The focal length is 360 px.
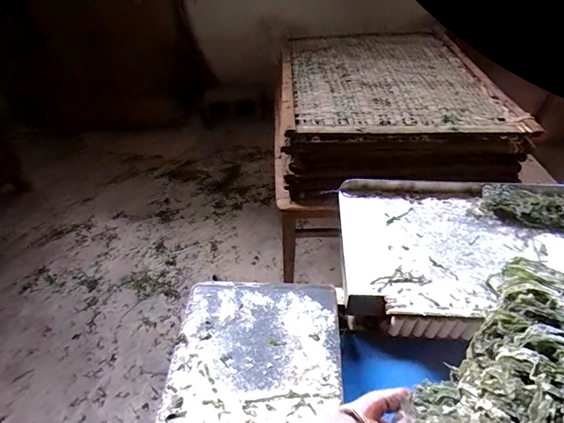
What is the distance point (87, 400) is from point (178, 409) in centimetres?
114.7

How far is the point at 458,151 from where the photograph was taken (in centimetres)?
122.5

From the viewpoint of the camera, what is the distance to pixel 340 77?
56.48 inches

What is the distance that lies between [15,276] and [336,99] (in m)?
1.749

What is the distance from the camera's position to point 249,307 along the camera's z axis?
476 mm

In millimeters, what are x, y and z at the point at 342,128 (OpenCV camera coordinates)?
(195, -267, 1154)

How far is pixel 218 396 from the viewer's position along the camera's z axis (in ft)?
1.296

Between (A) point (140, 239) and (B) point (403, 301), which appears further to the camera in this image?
(A) point (140, 239)

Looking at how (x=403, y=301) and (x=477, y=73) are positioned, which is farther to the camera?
(x=477, y=73)

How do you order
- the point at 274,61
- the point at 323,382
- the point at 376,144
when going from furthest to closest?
the point at 274,61 > the point at 376,144 > the point at 323,382

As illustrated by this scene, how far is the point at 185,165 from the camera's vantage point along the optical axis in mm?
2443

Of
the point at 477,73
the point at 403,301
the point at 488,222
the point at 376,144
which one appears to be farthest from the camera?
the point at 477,73

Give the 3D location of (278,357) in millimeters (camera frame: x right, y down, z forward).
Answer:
(-4, 172, 424)

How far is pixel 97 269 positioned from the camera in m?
1.712

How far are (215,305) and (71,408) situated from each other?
3.800 feet

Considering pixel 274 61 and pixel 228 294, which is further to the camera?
pixel 274 61

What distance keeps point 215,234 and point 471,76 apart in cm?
135.5

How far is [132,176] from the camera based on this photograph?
7.767ft

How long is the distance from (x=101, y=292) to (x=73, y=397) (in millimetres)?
453

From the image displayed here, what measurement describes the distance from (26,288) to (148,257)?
546mm

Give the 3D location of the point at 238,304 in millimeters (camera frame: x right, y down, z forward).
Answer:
(-58, 124, 478)

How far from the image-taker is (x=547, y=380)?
0.160 meters

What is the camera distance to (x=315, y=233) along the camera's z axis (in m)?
1.325
